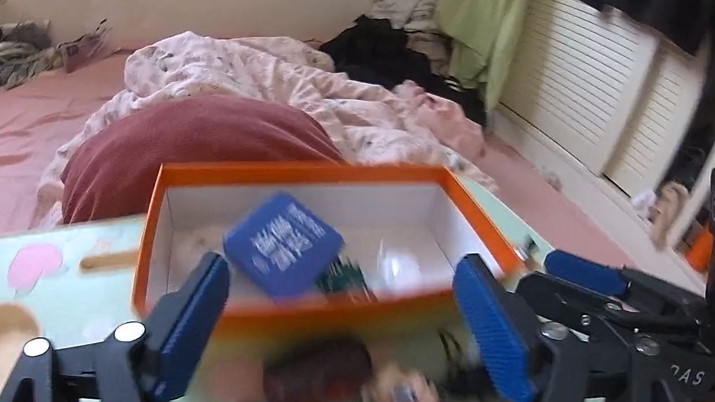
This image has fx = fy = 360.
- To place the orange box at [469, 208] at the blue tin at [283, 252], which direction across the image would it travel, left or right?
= left
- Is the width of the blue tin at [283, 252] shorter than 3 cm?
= no
